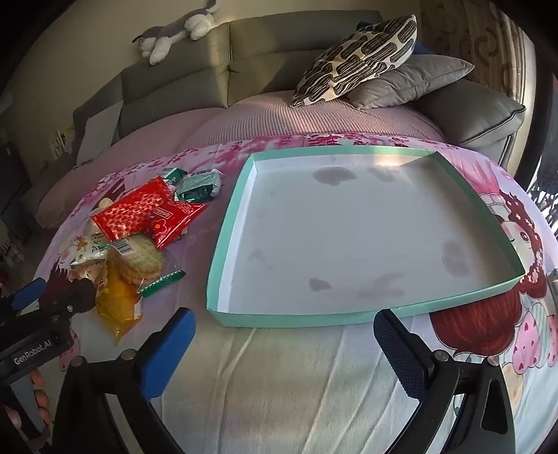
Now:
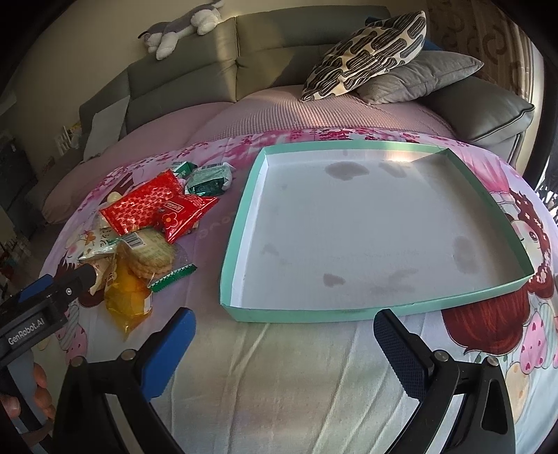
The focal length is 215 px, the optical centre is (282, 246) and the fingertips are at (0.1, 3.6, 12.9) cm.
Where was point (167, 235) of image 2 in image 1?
[156, 241]
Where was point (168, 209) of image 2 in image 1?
[158, 215]
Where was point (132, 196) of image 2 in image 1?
[122, 202]
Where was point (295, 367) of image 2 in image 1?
[282, 371]
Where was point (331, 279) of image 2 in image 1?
[317, 284]
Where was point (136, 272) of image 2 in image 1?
[126, 278]
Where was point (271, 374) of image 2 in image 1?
[259, 377]
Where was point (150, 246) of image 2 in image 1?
[139, 252]
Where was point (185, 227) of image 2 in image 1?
[174, 234]
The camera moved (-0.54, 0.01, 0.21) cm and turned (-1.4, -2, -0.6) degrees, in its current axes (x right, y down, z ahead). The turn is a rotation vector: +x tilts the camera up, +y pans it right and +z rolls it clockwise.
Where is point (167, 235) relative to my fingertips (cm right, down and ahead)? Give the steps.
Match in image 1: (156, 241)
Lens distortion: too large to triangulate
Depth: about 19.1 cm
Right of the camera: about -11.4 cm
Down from the camera: about -1.2 cm
From the fingertips = (right, down, depth) - fingertips = (-11.4, -1.2, 19.1) - (0.1, 3.6, 12.9) = (-11.5, -4.8, 6.2) cm
If I closed now, would that point be between the fingertips? no
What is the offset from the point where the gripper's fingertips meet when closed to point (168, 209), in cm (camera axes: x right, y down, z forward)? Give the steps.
Match in image 1: (158, 215)
Lens distortion: too large to triangulate
Depth: about 20.6 cm
Right of the camera: about -12.3 cm
Down from the camera: about -4.1 cm
From the fingertips = (right, down, depth) - fingertips = (-12.3, -4.1, 20.6) - (0.1, 3.6, 12.9) = (-12.4, -7.7, 7.7) cm
If I closed now, would that point be between the fingertips? no
